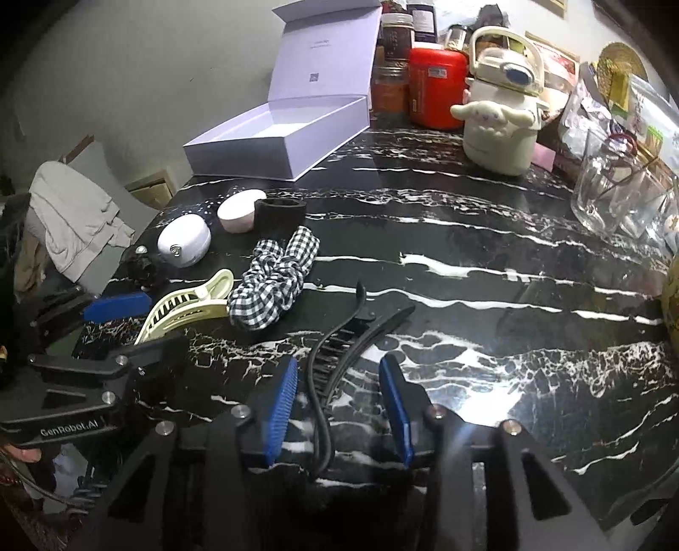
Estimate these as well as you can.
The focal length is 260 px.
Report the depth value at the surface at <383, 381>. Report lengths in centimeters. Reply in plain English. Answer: The depth is 11.1 cm.
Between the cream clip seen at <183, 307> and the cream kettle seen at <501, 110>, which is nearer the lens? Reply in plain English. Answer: Closer: the cream clip
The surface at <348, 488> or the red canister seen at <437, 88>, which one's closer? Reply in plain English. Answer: The surface at <348, 488> is closer to the camera.
